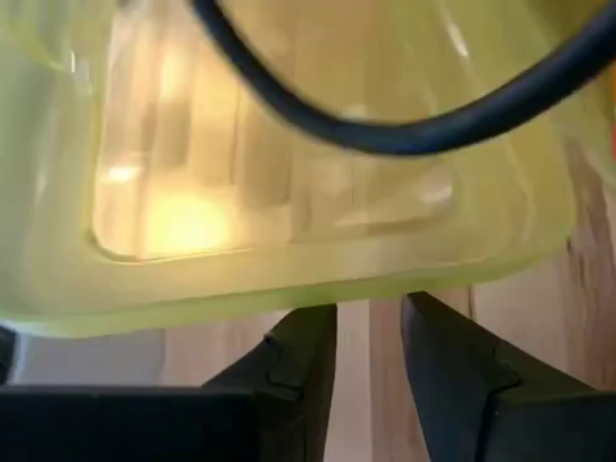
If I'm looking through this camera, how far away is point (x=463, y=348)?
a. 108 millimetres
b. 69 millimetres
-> b. 69 millimetres
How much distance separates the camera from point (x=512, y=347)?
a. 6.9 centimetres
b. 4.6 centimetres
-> a. 6.9 centimetres
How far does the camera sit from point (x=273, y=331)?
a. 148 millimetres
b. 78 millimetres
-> b. 78 millimetres
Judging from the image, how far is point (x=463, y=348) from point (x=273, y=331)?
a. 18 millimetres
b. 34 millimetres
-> b. 34 millimetres
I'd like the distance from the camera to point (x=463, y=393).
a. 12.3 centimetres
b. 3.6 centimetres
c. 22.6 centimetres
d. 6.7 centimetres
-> d. 6.7 centimetres
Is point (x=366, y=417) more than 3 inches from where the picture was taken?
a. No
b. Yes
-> b. Yes
